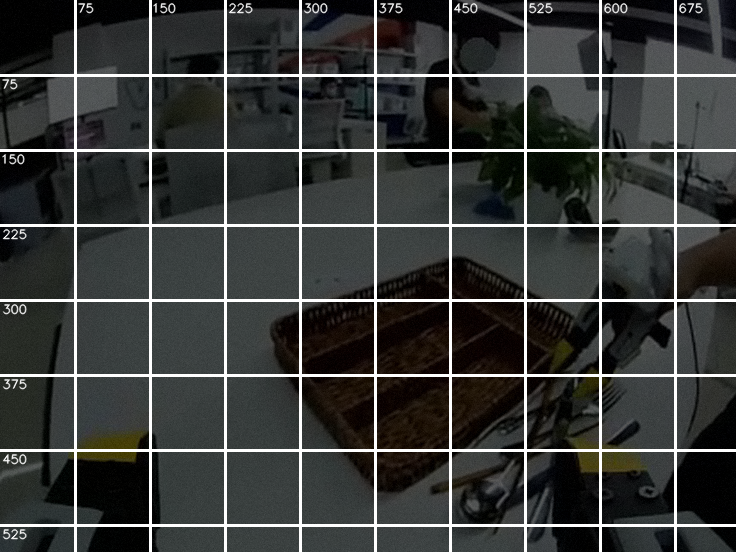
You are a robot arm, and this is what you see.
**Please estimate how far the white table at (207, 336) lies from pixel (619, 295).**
Approx. 538 mm.

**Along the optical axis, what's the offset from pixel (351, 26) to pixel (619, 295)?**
Approx. -3849 mm.

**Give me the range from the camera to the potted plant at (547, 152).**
Approx. 719 mm.

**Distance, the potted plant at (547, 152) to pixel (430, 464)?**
Approx. 715 mm.

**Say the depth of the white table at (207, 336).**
Approx. 487 mm.

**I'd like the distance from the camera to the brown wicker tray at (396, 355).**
Approx. 459 mm.

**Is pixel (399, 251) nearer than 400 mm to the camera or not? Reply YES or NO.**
NO.

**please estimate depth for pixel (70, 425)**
Approx. 305 mm.

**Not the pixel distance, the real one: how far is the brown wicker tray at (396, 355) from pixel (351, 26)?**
Approx. 5174 mm.

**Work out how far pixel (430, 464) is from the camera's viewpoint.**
Approx. 303 mm.

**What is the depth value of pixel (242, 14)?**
Approx. 3419 mm.

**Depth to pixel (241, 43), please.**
Approx. 3588 mm.

